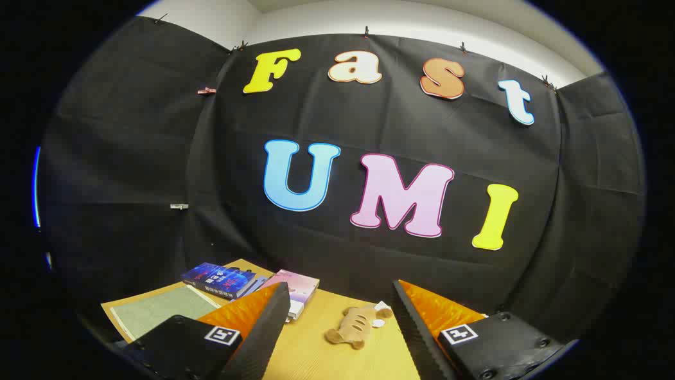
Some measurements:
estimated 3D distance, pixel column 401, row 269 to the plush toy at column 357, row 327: 354mm
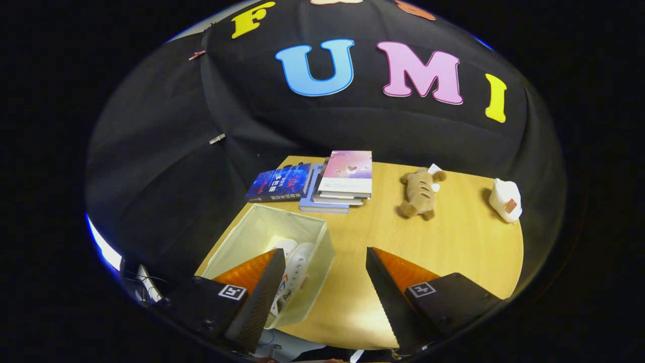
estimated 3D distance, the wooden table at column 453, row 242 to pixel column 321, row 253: 385mm
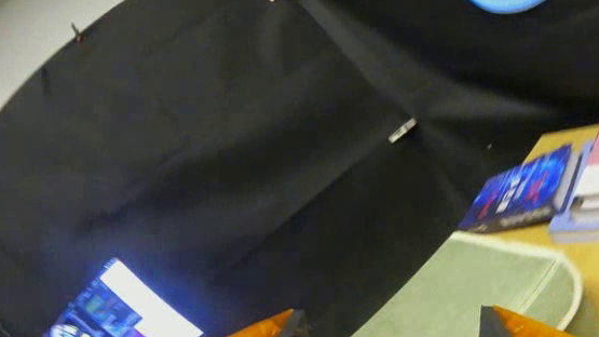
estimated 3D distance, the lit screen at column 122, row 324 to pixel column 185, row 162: 618mm
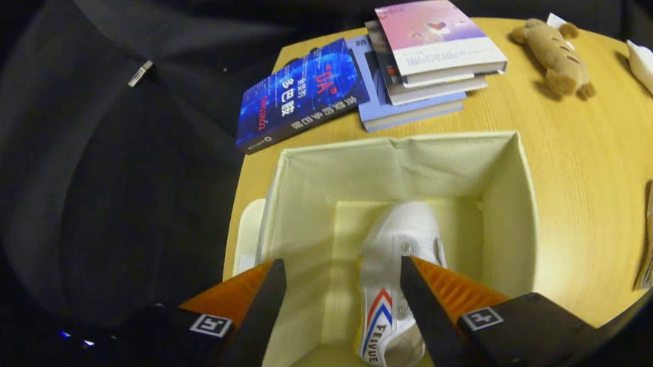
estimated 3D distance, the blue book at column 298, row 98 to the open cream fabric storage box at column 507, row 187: 357mm
